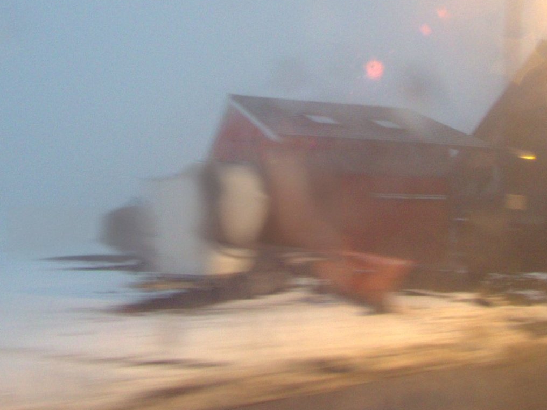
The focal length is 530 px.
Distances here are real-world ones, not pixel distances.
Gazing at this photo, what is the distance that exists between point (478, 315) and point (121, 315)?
5.32 m

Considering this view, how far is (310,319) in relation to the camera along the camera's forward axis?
26.0 feet

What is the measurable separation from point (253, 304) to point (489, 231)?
36.3ft

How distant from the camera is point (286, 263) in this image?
36.3 ft

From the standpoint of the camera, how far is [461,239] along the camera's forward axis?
58.8 feet

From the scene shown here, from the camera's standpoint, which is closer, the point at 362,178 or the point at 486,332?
the point at 486,332

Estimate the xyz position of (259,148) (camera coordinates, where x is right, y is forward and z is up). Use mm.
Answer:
(-544, 20093, 2029)

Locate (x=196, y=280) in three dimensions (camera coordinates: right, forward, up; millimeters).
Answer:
(-1419, 9588, -1320)

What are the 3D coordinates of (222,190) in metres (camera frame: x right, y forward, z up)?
(-0.95, 9.75, 0.26)

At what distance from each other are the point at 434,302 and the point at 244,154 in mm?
13559

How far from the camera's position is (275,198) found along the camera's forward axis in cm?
1115

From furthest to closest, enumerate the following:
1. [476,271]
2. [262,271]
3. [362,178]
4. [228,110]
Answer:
[228,110] → [362,178] → [476,271] → [262,271]

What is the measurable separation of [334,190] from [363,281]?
11648 millimetres

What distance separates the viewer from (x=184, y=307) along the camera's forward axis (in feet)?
30.4

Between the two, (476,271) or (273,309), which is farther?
(476,271)

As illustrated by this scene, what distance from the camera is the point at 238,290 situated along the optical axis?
10.9 meters

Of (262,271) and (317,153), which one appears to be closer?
(262,271)

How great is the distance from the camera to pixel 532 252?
53.8 feet

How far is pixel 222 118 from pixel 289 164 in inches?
249

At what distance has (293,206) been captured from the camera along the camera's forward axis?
38.1 feet

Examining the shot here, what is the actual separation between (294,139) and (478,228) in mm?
7043

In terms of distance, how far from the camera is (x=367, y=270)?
9188 mm

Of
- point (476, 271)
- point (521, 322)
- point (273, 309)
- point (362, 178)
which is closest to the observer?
point (521, 322)
